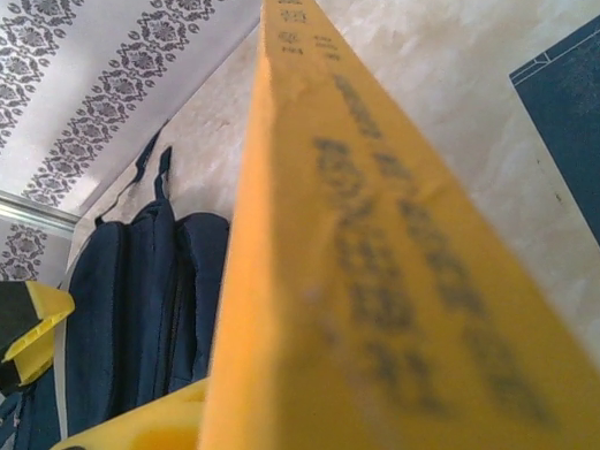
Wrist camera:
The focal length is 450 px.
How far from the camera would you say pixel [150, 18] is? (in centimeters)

58.1

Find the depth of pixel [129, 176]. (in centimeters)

73.3

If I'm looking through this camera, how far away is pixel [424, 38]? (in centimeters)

33.4

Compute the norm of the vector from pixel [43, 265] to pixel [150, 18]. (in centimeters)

55.4

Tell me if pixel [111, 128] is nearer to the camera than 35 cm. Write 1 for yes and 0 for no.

0

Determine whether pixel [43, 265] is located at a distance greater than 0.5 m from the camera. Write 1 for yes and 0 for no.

1

